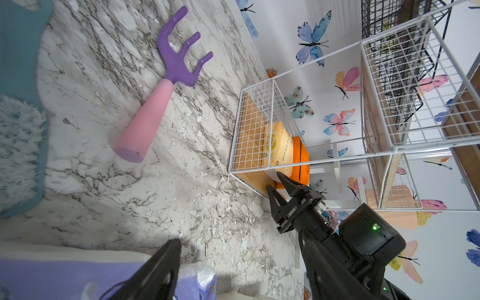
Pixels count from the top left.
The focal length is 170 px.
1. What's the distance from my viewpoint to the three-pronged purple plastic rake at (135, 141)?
roughly 16.1 centimeters
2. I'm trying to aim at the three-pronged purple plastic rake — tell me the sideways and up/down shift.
left by 10.2 centimeters; up by 2.5 centimeters
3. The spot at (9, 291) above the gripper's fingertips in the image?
no
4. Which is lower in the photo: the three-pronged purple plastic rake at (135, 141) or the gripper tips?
the gripper tips
